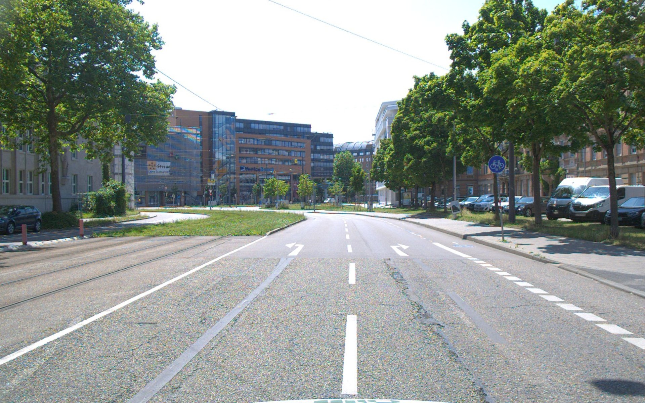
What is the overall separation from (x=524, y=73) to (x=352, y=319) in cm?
1322

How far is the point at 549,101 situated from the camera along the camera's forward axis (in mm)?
17053

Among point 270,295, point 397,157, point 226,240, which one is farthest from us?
point 397,157

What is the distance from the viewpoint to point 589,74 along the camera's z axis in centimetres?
1579

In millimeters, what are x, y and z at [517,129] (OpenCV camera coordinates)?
(8965, -3124, 25679)

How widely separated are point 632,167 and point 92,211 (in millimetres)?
48305

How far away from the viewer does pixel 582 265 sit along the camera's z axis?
1270 cm

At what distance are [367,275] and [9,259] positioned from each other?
981 centimetres

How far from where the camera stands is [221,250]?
16325 millimetres

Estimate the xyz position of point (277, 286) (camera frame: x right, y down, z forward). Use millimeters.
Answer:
(-889, 1471, 9524)

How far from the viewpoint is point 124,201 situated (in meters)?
52.2

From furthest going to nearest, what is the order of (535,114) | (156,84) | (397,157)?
(397,157), (156,84), (535,114)

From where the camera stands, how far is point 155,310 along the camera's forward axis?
24.2 feet

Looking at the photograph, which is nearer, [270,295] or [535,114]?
[270,295]

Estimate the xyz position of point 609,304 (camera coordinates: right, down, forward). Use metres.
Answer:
(4.27, 1.53, 8.21)

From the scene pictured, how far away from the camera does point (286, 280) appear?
1016 centimetres

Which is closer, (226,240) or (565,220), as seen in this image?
(226,240)

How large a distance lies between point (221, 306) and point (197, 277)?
3.07 meters

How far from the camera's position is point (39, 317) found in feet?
22.7

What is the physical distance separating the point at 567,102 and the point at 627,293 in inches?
329

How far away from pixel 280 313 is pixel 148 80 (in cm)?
3512

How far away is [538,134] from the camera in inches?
806
